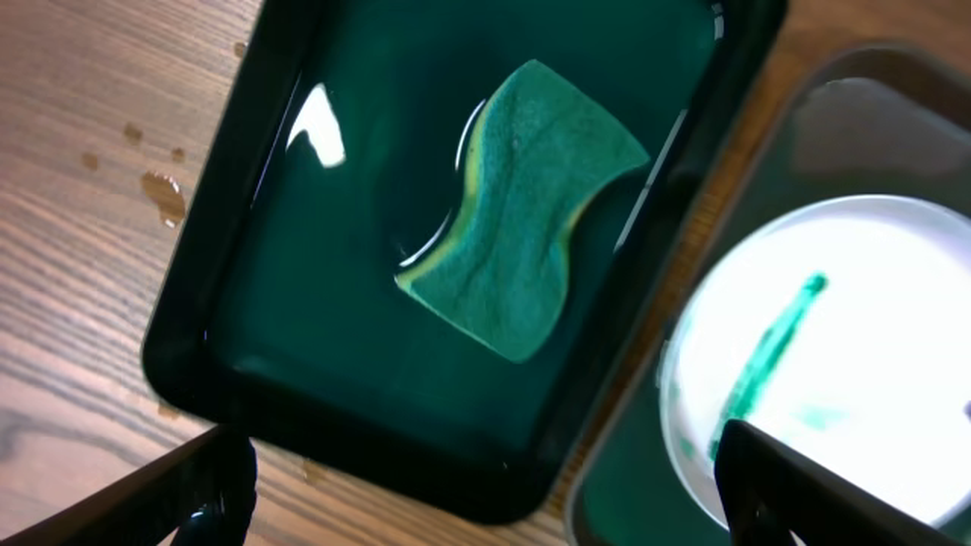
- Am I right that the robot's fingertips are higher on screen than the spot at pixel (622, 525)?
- yes
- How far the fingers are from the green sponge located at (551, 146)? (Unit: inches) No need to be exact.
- 6 inches
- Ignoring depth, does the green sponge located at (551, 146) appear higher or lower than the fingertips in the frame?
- higher
